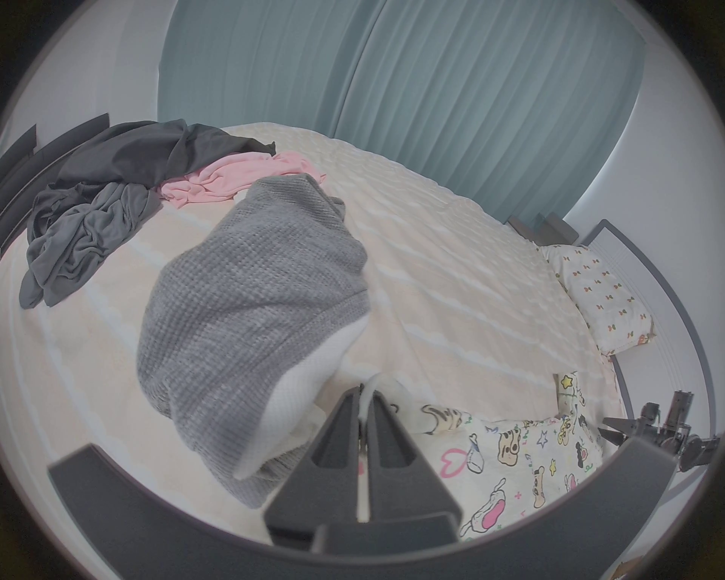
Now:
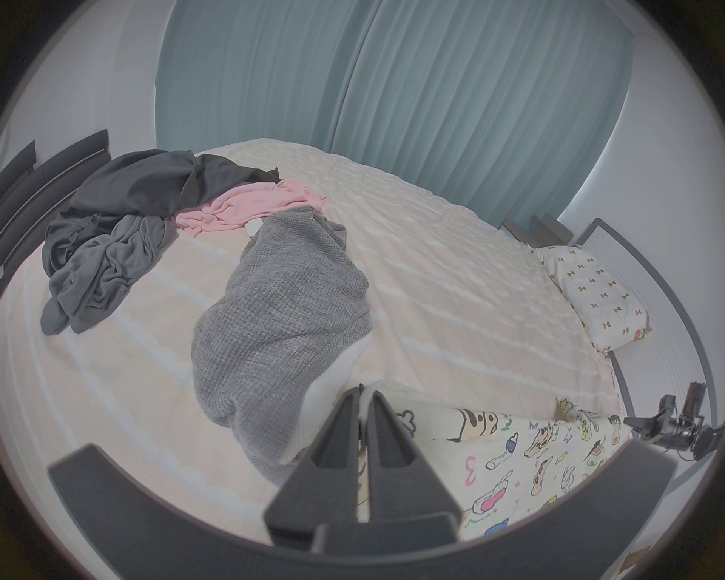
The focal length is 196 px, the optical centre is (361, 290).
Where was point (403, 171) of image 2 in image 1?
[408, 161]
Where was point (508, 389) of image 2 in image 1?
[521, 390]
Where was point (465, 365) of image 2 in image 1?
[475, 361]
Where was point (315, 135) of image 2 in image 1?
[318, 123]
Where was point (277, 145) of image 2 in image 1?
[278, 129]
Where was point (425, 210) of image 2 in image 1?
[430, 198]
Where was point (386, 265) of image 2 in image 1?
[388, 245]
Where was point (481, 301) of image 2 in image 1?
[490, 292]
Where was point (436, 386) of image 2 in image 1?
[444, 384]
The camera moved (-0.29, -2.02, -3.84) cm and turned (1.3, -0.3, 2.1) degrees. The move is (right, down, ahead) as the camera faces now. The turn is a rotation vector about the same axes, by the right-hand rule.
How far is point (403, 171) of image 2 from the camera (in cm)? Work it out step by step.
Same point in image 1: (408, 161)
Lens distortion: too large to triangulate
Depth by eye ≈ 110.8 cm
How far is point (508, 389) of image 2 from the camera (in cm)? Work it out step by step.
Same point in image 1: (521, 390)
Lens distortion: too large to triangulate
Depth by eye ≈ 22.7 cm
